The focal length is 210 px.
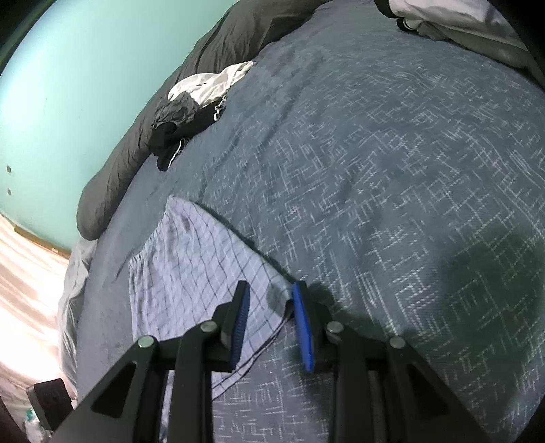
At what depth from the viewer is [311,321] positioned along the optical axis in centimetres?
8.4

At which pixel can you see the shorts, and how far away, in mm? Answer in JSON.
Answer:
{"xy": [191, 258], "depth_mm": 220}

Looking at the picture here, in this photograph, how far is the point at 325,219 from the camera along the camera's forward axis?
0.478ft

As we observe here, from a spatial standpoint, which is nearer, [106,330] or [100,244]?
[106,330]

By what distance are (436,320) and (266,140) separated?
0.804 ft

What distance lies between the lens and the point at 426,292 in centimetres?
8.0

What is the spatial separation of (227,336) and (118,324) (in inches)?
16.56

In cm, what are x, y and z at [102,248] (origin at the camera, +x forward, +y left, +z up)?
(82.0, 86.0, -6.9)

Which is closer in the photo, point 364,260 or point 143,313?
point 364,260

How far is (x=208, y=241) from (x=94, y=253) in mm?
1348

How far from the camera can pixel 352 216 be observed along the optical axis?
0.132m

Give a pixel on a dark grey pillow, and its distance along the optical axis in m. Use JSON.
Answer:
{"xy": [143, 136], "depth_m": 0.715}

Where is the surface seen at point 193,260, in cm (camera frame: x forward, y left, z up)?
(21.7, 8.4, -2.8)

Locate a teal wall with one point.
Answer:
[85,85]

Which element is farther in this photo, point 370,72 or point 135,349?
point 370,72

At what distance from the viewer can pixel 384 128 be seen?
0.449 ft

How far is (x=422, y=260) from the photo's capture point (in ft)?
0.290

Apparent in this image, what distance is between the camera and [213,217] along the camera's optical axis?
8.89 inches

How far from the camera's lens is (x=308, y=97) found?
226mm

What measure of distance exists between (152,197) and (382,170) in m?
0.537
